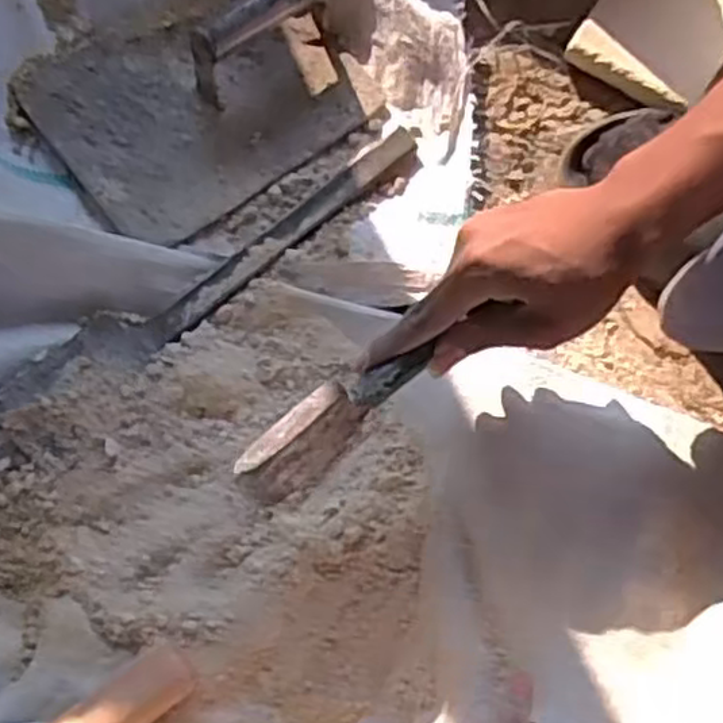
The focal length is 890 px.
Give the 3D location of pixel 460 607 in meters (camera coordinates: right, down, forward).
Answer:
(0.058, 0.144, 0.525)

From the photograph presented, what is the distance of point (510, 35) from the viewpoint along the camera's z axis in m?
0.646

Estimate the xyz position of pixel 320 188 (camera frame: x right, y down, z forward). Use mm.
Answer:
(-27, -117, 603)

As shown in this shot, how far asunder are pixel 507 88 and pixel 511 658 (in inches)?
15.43

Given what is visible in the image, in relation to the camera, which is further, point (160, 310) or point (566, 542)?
point (160, 310)

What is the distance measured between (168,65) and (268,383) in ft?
0.807

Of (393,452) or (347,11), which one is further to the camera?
(347,11)

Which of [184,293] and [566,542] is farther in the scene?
[184,293]

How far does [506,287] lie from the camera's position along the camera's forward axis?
1.497 ft

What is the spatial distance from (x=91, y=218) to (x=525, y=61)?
1.073 ft

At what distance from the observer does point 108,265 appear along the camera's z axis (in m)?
0.568

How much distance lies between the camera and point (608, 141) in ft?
2.003

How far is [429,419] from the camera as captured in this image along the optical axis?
0.554 meters

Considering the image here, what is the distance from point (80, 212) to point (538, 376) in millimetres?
317

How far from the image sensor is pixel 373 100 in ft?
2.061

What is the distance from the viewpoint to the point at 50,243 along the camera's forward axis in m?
0.556

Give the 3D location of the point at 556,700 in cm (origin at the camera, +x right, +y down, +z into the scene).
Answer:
(11.0, 19.1, 50.5)

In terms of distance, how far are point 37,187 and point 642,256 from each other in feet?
1.284

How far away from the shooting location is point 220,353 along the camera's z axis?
56.7 cm

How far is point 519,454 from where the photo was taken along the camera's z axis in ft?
1.787

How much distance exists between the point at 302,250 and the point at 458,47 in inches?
7.32
